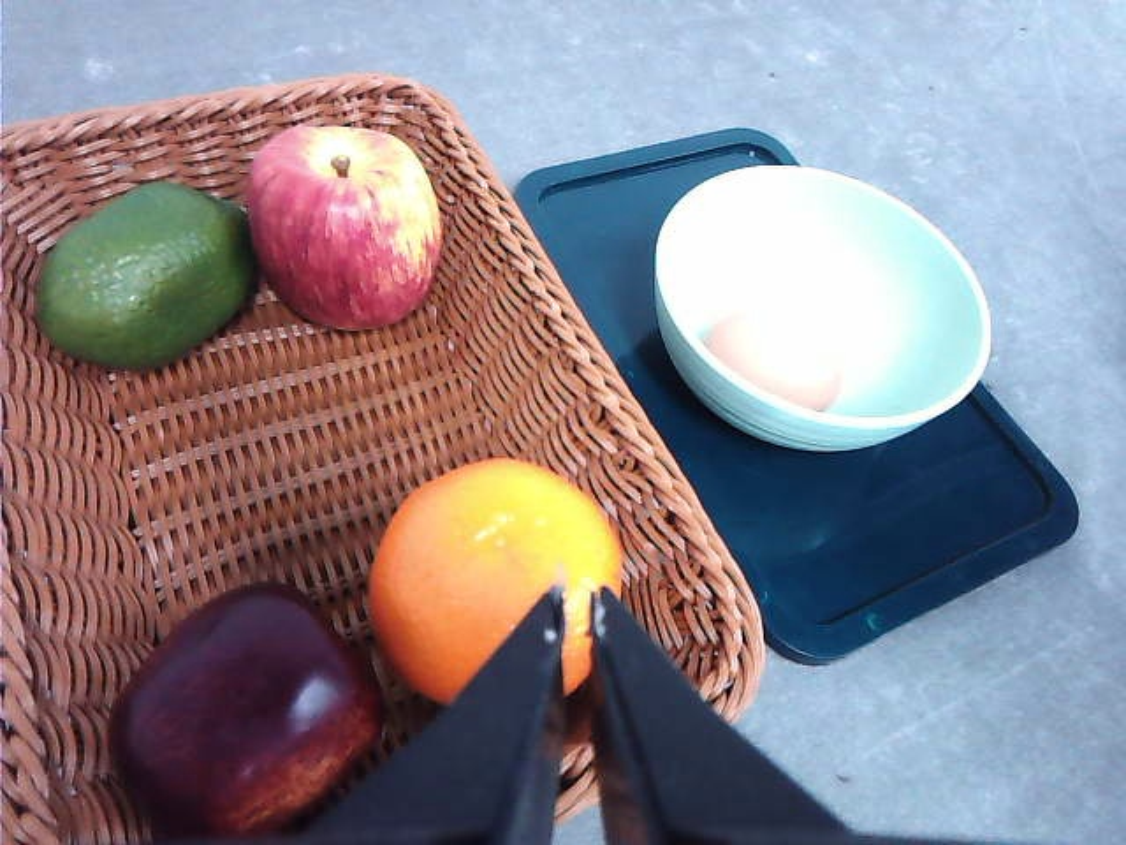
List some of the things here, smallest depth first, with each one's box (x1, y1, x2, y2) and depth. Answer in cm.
red apple: [111, 584, 382, 836]; 19.9 cm
orange fruit: [368, 458, 621, 704]; 22.7 cm
green avocado: [37, 181, 255, 370]; 27.5 cm
red apple: [246, 125, 442, 329]; 28.1 cm
brown wicker basket: [0, 76, 764, 843]; 30.1 cm
dark blue tray: [517, 129, 1078, 664]; 32.6 cm
light green bowl: [656, 165, 991, 451]; 36.0 cm
brown egg: [706, 310, 843, 410]; 37.8 cm

